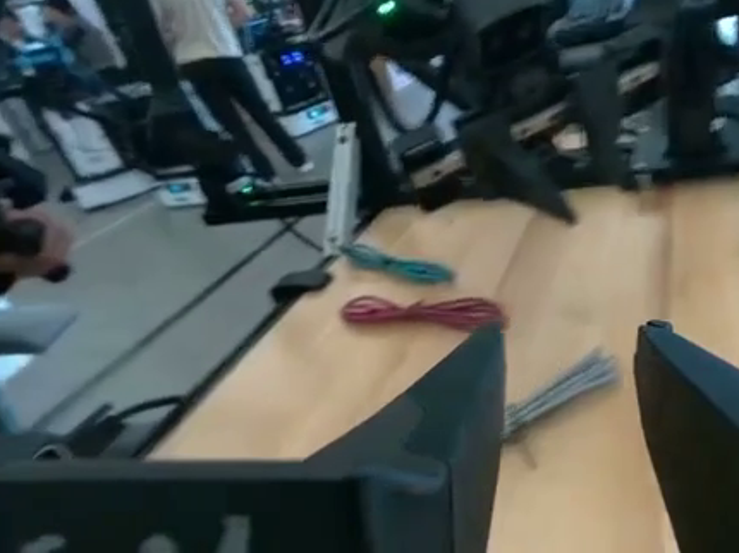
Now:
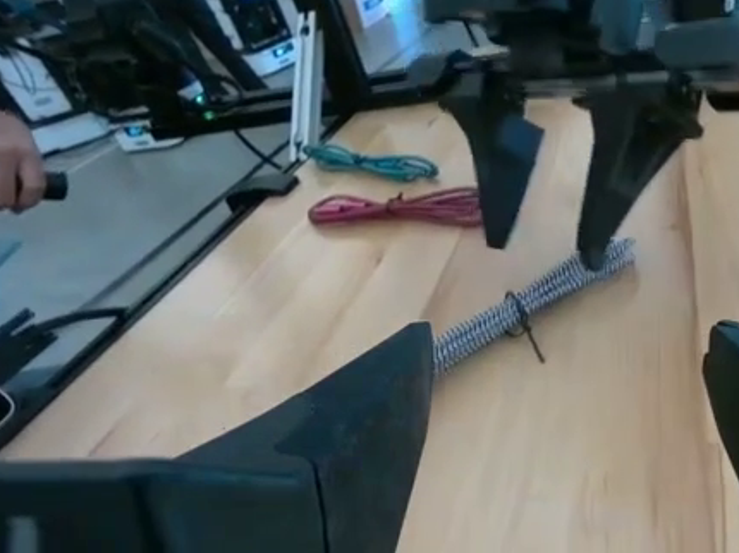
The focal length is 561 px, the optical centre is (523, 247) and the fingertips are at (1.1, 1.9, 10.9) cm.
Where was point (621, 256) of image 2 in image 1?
[606, 375]
